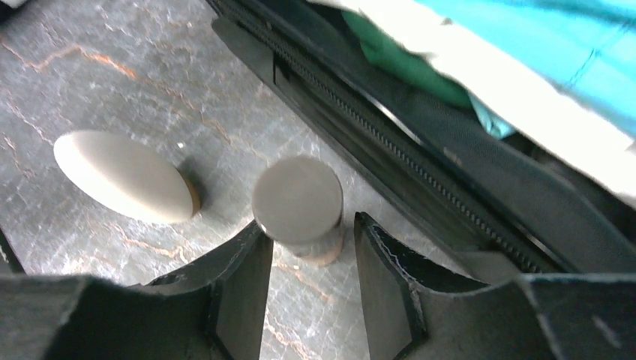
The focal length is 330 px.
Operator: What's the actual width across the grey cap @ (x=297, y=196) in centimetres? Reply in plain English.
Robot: Looks like 2.9 centimeters.
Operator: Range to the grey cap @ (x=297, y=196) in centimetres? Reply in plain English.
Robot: About 10.6 centimeters from the camera.
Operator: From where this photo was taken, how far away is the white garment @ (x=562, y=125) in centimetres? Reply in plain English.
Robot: It's 12.9 centimeters away.
